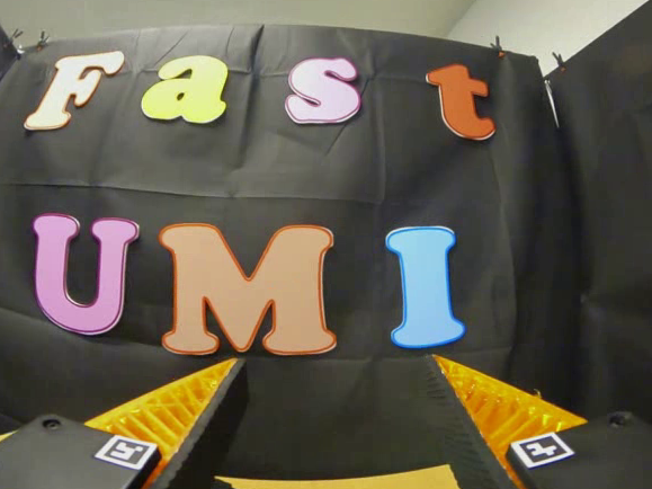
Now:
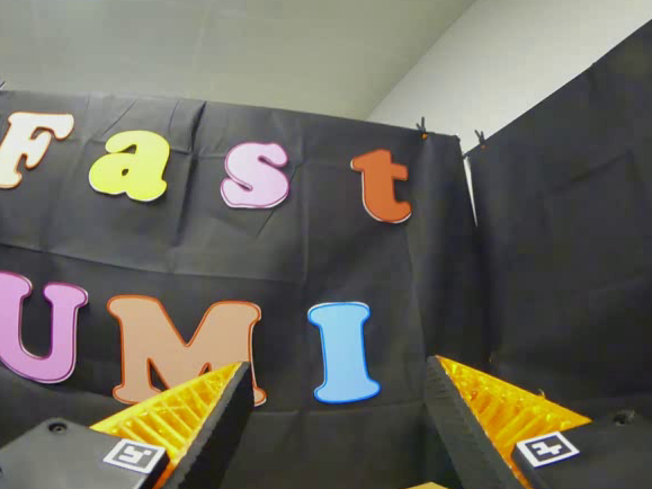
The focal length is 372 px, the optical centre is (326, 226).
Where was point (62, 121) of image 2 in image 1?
[111, 57]
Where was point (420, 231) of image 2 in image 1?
[505, 150]
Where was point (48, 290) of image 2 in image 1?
[97, 226]
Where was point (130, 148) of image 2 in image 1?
[184, 73]
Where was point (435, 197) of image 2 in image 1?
[518, 116]
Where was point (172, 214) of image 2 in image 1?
[233, 135]
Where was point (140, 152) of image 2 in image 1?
[195, 76]
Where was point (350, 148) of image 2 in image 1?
[424, 62]
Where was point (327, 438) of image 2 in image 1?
[402, 392]
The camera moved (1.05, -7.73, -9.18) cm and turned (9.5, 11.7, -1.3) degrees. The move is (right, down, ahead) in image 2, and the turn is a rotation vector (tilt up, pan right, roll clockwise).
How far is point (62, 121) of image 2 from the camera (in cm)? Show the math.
Match in image 1: (111, 57)
Lens distortion: too large to triangulate
Estimated depth ≈ 85.5 cm
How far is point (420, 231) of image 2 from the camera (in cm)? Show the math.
Match in image 1: (505, 150)
Lens distortion: too large to triangulate
Estimated depth ≈ 106.9 cm
